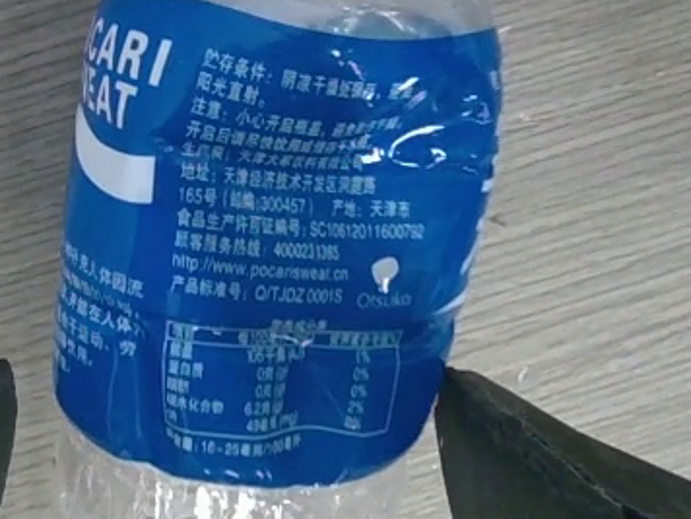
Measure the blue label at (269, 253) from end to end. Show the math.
Physical size ~ 6.4 cm
Opposite edges: (238, 483), (300, 28)
Size in the image = sqrt((300 - 238)**2 + (483 - 28)**2) = 459 px
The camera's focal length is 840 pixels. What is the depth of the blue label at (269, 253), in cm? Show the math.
Depth = focal length * physical size / size in the image = 840 * 6.4 / 459 = 11.7 cm
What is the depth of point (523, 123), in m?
0.17
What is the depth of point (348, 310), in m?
0.12
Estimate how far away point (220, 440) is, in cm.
12.0
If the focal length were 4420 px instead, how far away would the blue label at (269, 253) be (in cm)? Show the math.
Depth = focal length * physical size / size in the image = 4420 * 6.4 / 459 = 61.6 cm
